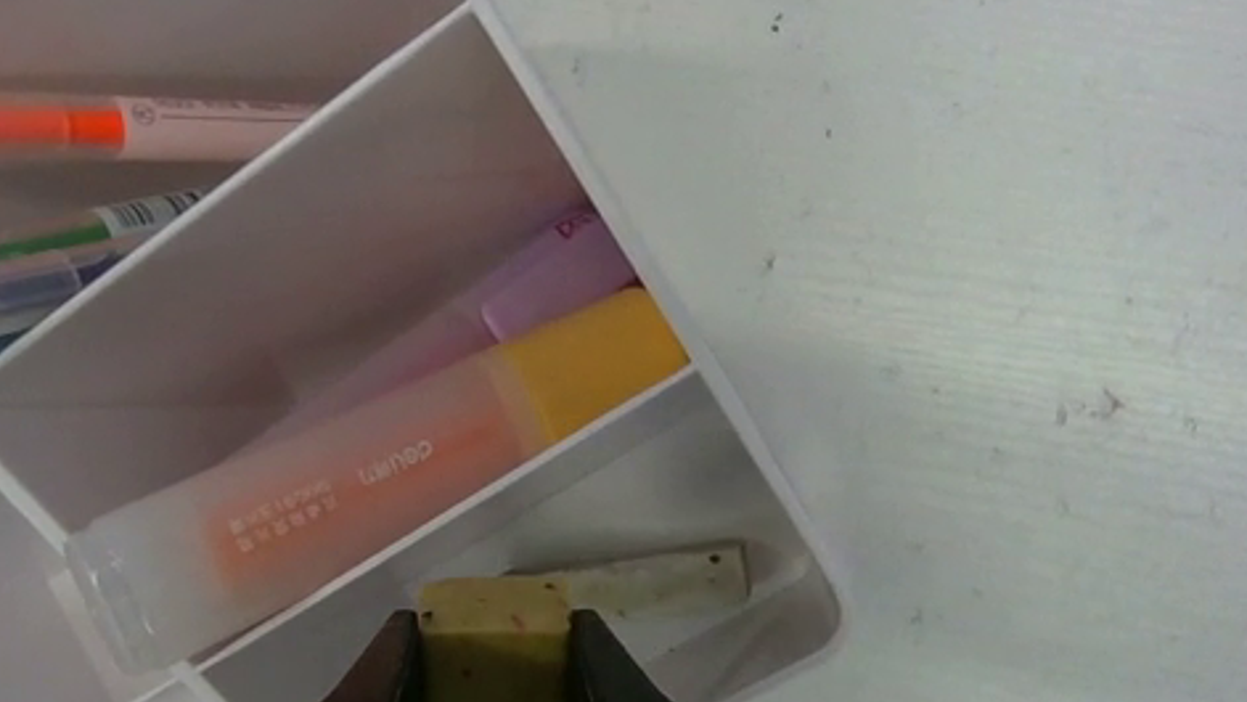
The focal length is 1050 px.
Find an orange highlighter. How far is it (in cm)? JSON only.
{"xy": [213, 552], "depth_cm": 14.6}
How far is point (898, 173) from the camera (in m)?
0.217
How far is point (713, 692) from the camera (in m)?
0.171
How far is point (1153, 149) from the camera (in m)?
0.204
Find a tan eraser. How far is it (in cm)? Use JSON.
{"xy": [496, 631], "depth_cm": 13.7}
